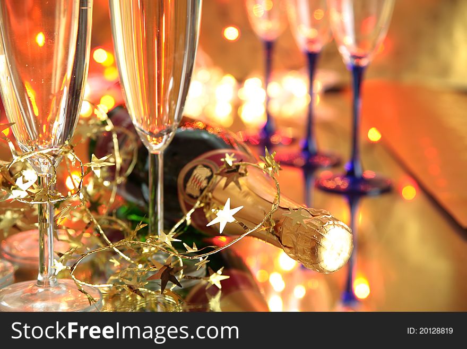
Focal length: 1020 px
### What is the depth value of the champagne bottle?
Around 68cm.

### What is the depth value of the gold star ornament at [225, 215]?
Around 61cm.

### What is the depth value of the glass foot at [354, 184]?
Around 91cm.

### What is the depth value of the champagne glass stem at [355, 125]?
Around 96cm.

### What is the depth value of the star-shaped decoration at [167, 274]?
Around 61cm.

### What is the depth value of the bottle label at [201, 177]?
Around 72cm.

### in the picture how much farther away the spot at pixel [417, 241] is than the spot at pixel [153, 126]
Roughly 13cm farther from the camera.

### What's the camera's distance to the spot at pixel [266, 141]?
I'd estimate 111cm.

